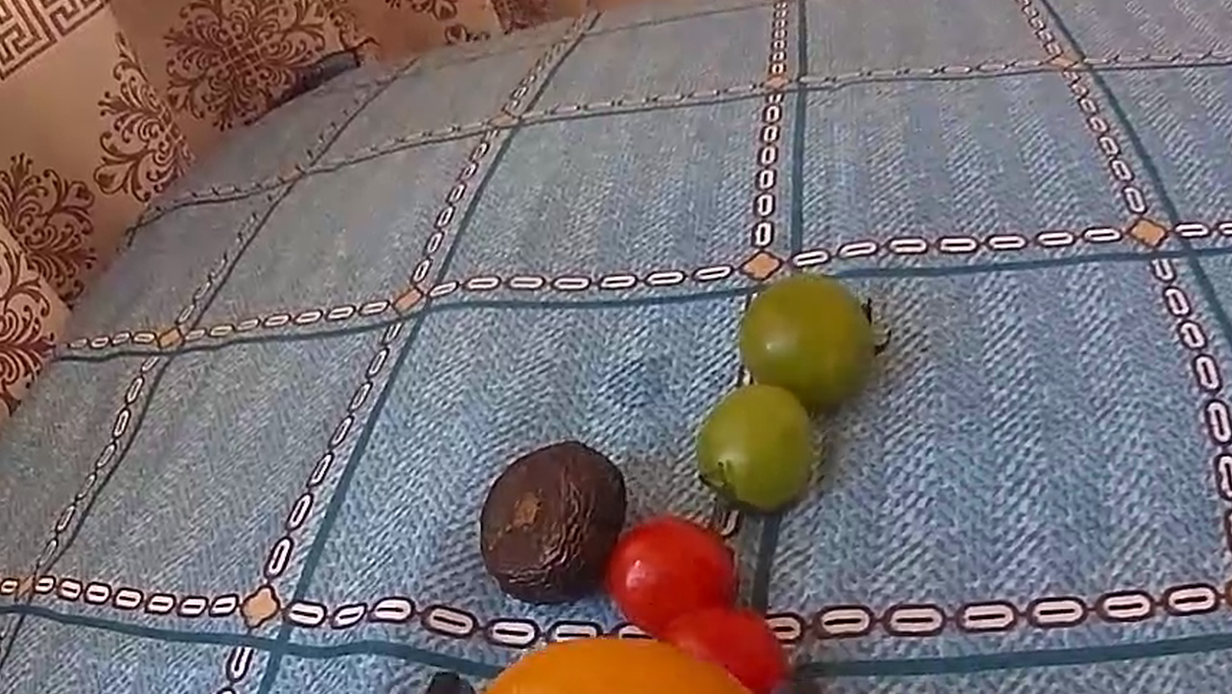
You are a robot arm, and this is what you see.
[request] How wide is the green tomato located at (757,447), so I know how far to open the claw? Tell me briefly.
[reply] 2.8 cm or so.
